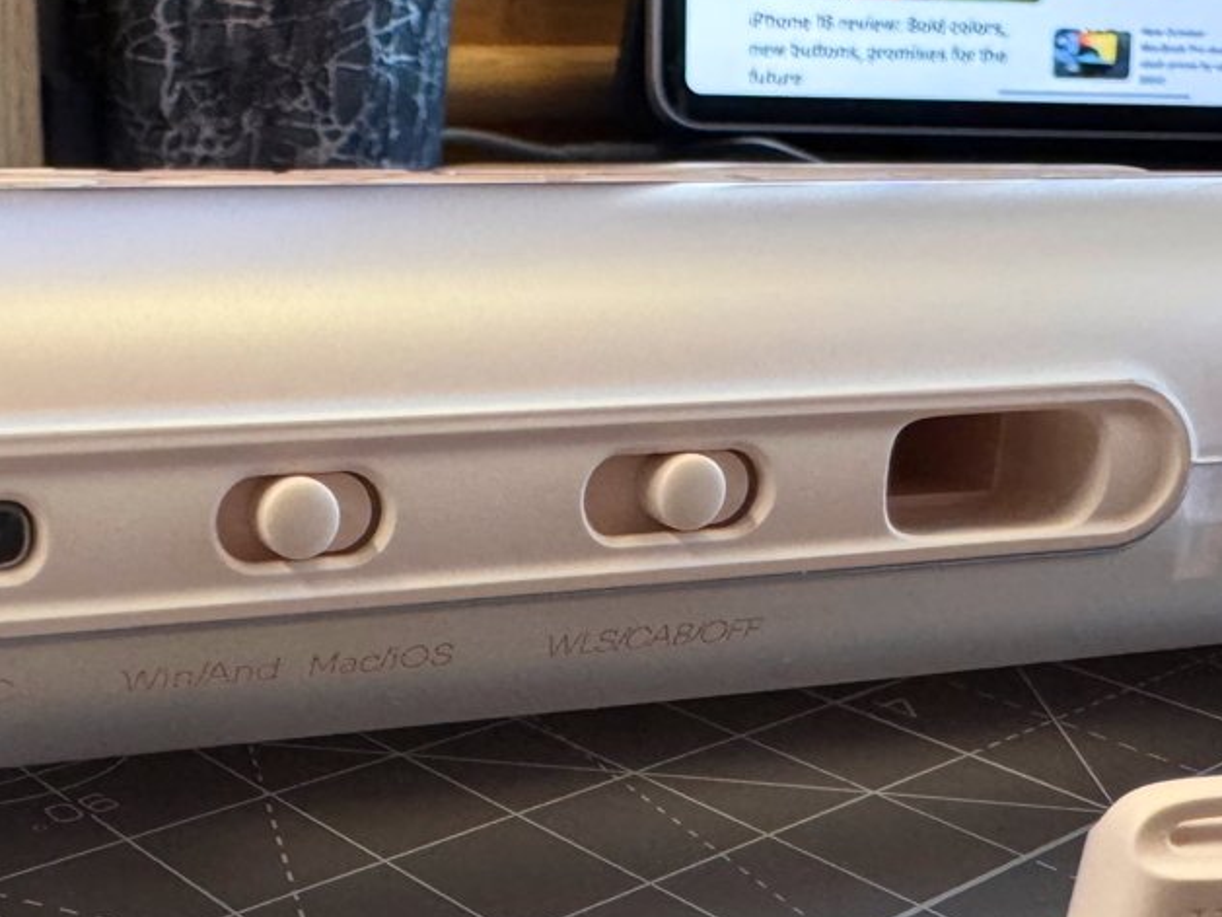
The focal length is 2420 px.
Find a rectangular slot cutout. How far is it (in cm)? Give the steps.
Pixel: (997, 472)
Opposite edges: (890, 481), (1104, 458)
Apparent size = √((1104 - 890)² + (481 - 458)²) = 215 px
Real size ≈ 1.2 cm
Distance = focal length · real size / apparent size = 2420 · 1.2 / 215 = 13.5 cm
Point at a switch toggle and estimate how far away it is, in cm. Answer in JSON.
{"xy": [296, 518], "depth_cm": 11.4}
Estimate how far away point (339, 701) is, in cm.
12.2
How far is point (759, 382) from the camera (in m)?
0.120
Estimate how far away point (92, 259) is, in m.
0.113
